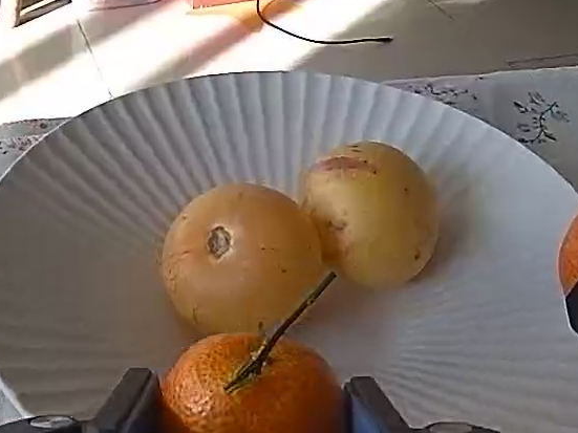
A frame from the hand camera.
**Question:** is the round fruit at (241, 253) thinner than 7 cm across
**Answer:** Yes.

